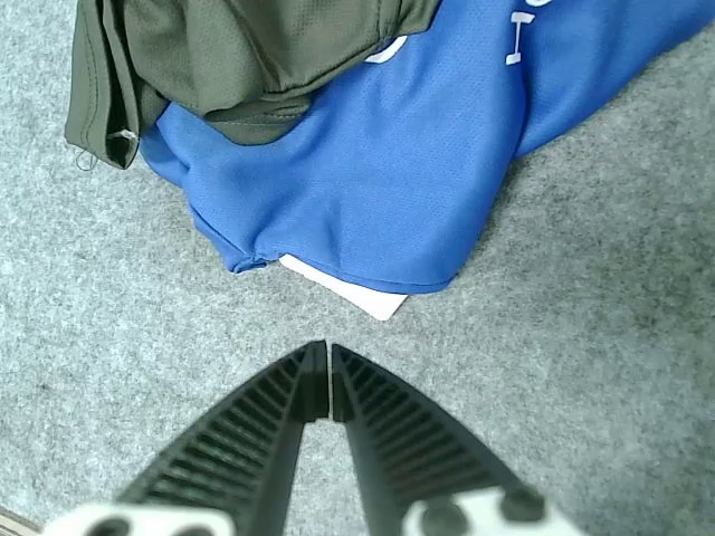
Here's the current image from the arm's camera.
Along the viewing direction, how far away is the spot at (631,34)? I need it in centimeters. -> 18.8 centimeters
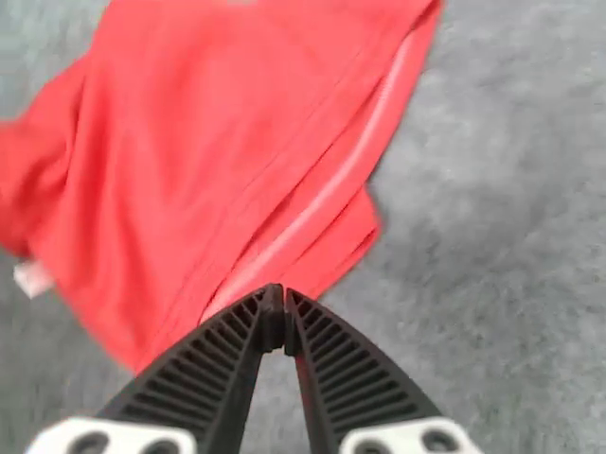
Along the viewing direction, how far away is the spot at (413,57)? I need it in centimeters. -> 24.7 centimeters
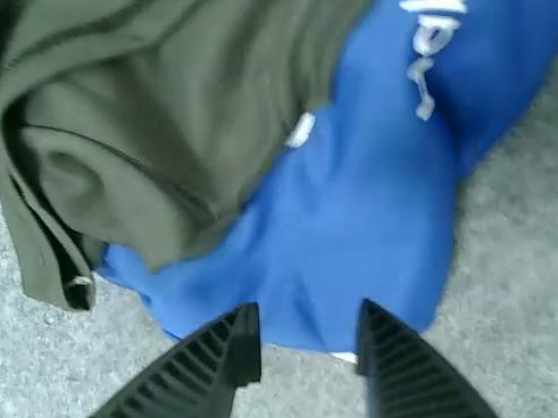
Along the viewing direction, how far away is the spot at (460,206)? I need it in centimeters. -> 23.2 centimeters
